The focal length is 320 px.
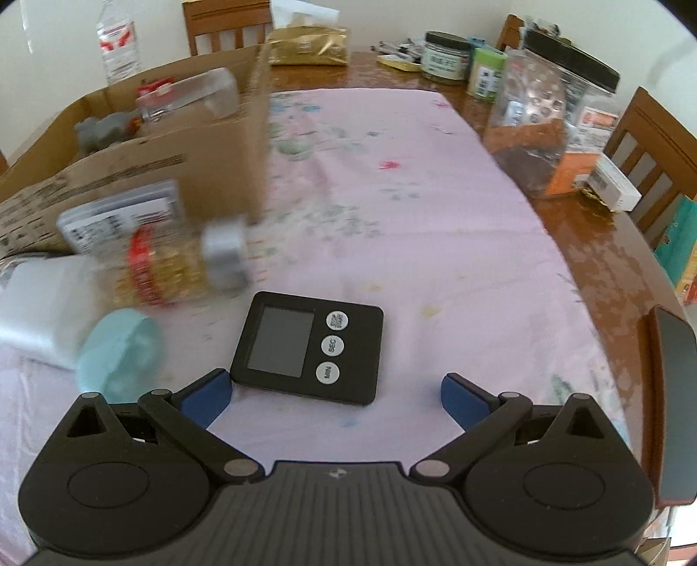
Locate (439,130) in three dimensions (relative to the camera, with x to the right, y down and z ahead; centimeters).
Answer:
(10.4, -17.3, 29.0)

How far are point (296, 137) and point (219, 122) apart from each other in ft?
0.488

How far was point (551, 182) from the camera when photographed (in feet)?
0.732

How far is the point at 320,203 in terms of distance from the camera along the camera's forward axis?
8.57 inches

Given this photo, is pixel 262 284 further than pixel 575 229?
No

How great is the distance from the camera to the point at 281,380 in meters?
0.142

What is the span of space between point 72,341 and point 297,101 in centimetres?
32.6

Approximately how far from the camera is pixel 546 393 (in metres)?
0.146

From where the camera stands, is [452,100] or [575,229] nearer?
[575,229]

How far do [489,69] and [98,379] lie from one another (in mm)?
516

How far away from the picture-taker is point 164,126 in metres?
0.229

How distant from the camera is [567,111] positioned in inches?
7.02

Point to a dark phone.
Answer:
[675,392]

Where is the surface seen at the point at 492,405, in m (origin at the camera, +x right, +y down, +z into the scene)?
(0.048, 0.034, 0.090)

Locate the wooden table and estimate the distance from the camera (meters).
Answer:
[610, 244], 0.217 meters

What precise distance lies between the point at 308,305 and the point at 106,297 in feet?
0.374

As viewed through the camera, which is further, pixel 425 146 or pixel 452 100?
pixel 452 100

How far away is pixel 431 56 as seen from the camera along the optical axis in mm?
363

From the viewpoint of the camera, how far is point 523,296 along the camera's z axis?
180 mm

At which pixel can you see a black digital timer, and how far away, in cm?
(307, 353), 15.0 cm
